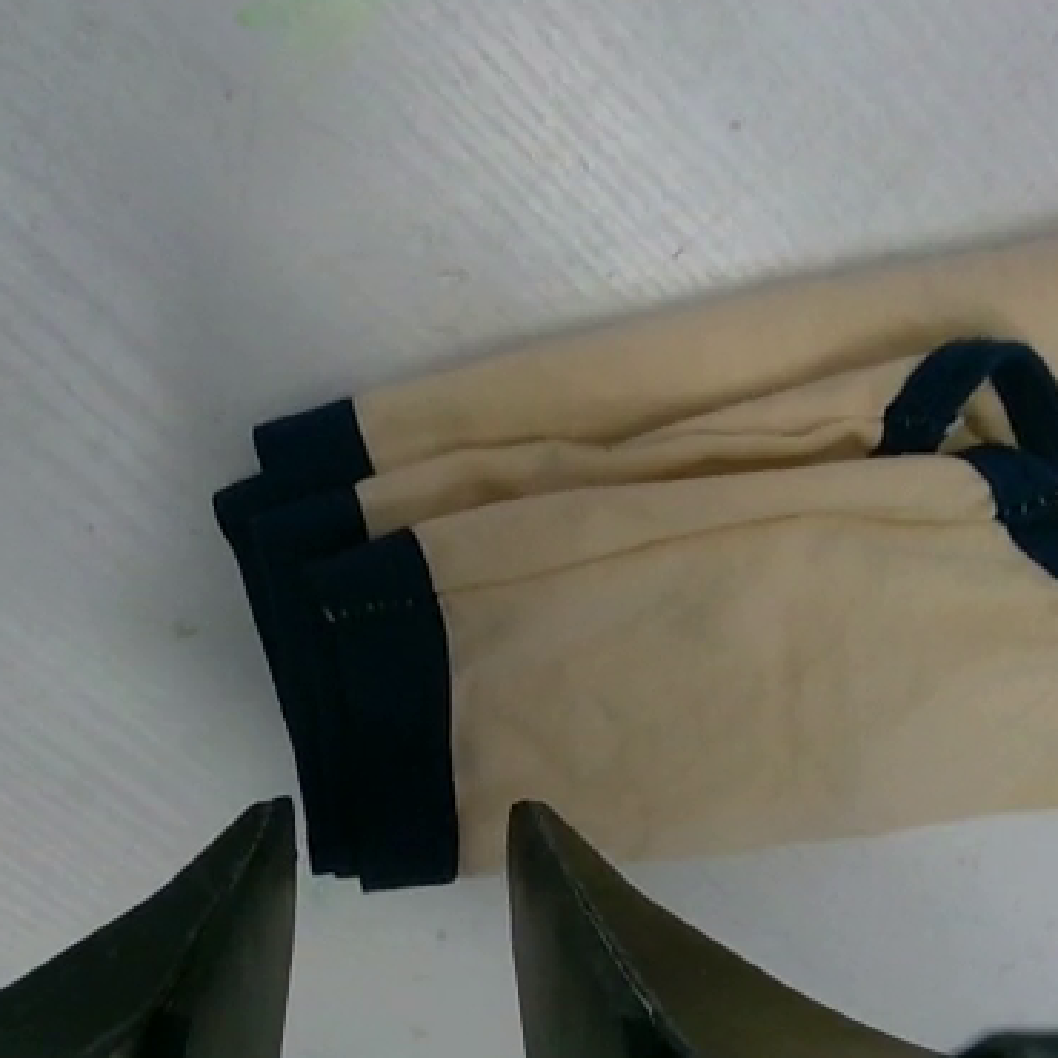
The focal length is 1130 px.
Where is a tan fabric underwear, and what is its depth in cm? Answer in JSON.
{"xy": [916, 541], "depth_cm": 15.6}
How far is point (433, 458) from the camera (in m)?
0.158
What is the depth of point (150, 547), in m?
0.171
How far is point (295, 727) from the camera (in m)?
0.165
